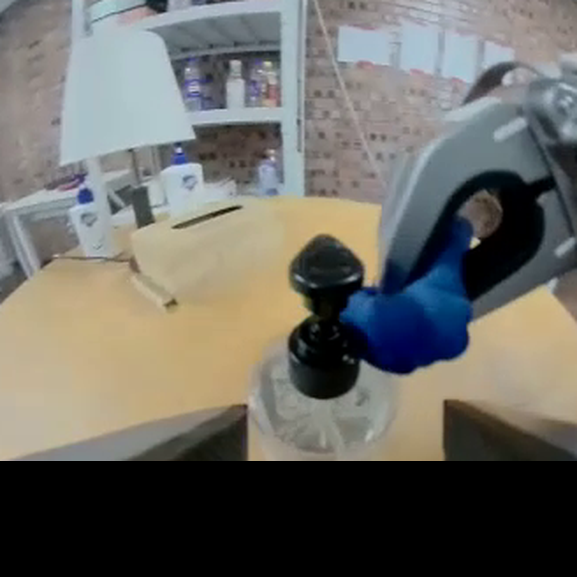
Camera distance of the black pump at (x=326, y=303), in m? 0.071 metres from the camera.
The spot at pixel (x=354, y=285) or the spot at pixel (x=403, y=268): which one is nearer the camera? Should be the spot at pixel (x=354, y=285).
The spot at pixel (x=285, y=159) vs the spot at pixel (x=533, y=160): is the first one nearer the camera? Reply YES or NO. NO
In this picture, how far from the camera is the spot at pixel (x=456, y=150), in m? It's 0.088 metres away.
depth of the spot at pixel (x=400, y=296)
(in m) The spot at pixel (x=400, y=296) sits about 0.095 metres away.
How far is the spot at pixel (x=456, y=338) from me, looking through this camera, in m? Somewhere near 0.078 metres.
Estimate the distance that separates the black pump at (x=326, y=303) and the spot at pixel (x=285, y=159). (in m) It's about 1.020 metres.
